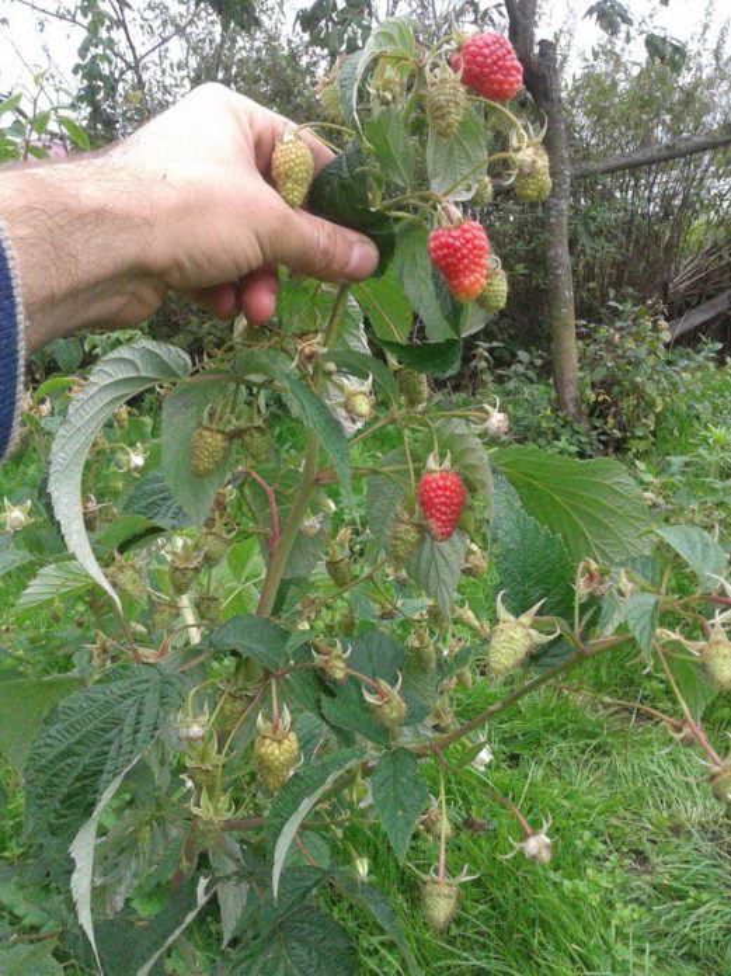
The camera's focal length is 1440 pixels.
What's the unripe green raspberry at (292, 169)'s width, in inches?
0.5
For my lab report, what is the width of the plant stem at (305, 482), in inches?
0.2
Width across the red ripe raspberry at (460, 257), please. (in inches)
0.9
What's the biggest dimension of the unripe green raspberry at (292, 169), in inches?
0.9
How much distance separates the camera from the thorny stem at (519, 694), in inches?
17.5
